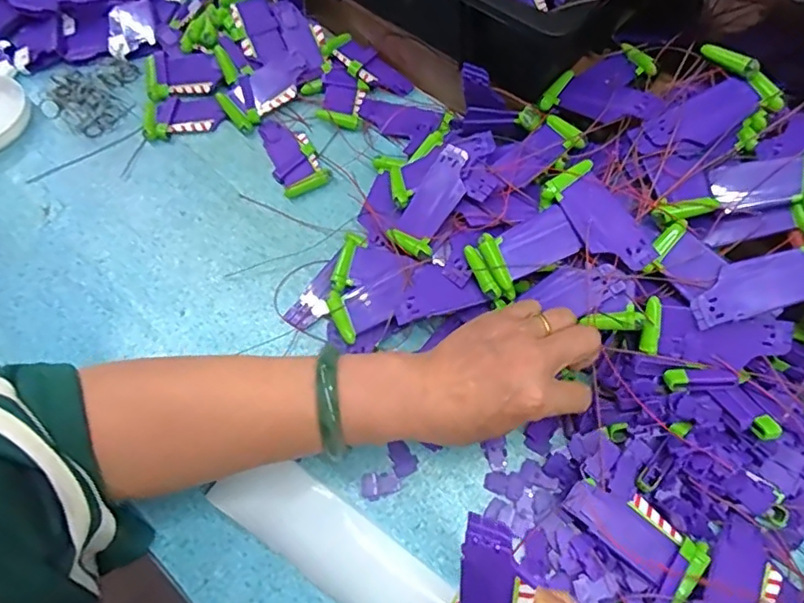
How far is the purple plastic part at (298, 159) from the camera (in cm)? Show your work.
Endpoints: (267, 120), (310, 191)
Real span ≈ 7.6 cm
Span in pixels = √((310 - 267)² + (191 - 120)²) = 83 px
Focal length ≈ 570 px
Depth = focal length · real span / span in pixels = 570 · 7.6 / 83 = 52.2 cm
